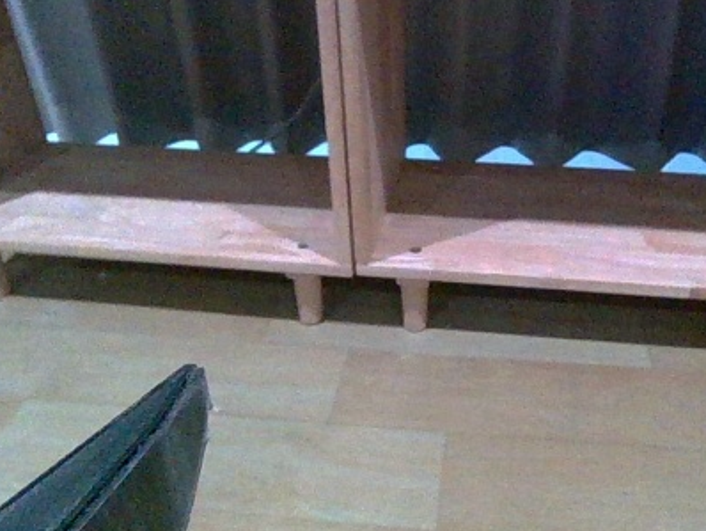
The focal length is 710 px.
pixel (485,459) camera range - 0.75 m
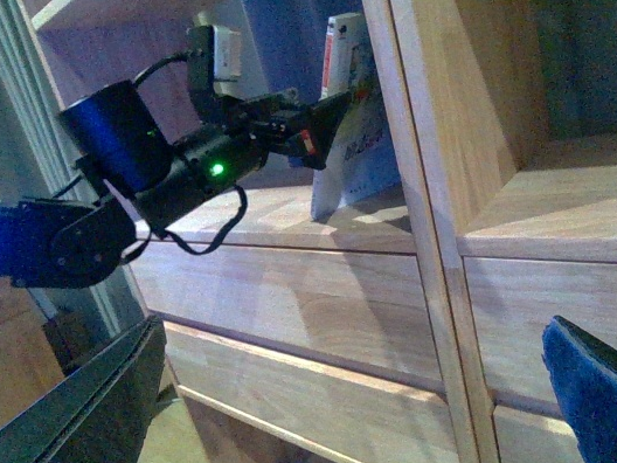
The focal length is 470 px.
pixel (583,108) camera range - 0.61 m
